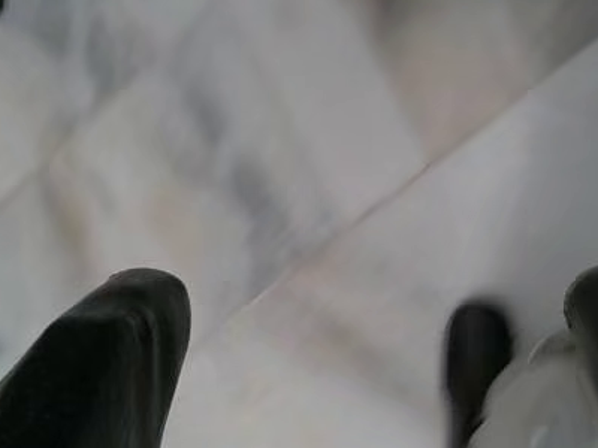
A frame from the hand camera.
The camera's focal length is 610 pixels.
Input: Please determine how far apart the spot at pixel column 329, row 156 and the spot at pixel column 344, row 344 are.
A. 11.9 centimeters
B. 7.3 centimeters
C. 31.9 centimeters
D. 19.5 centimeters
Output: D. 19.5 centimeters
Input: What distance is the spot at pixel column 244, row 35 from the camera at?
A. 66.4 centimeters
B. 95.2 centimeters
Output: A. 66.4 centimeters
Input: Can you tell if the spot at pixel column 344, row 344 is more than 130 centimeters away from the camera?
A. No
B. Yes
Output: A. No
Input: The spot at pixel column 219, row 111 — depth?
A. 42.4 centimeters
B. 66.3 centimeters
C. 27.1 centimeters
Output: B. 66.3 centimeters
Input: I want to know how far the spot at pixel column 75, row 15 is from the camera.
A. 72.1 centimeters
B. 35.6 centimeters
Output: A. 72.1 centimeters
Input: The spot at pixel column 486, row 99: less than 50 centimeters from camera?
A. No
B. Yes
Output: A. No
